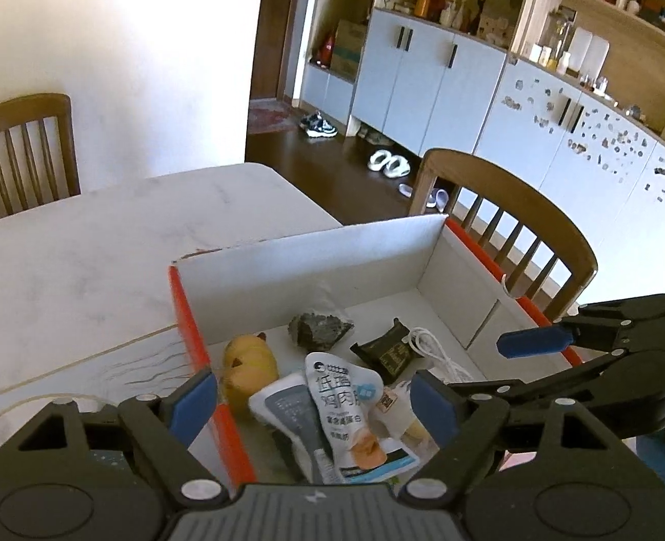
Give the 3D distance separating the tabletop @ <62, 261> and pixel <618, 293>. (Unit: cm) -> 197.5 centimeters
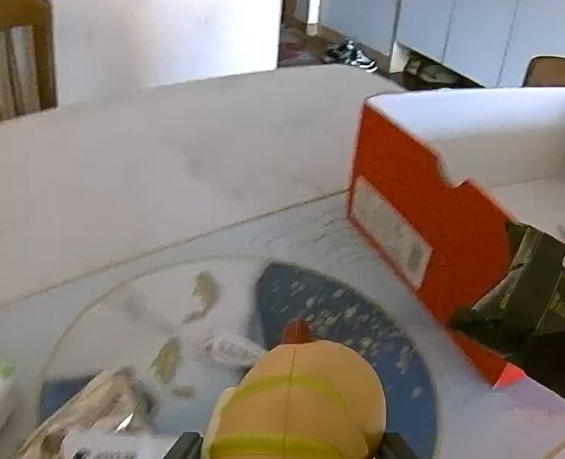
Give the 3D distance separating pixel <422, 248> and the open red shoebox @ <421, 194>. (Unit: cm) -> 3.9 centimeters
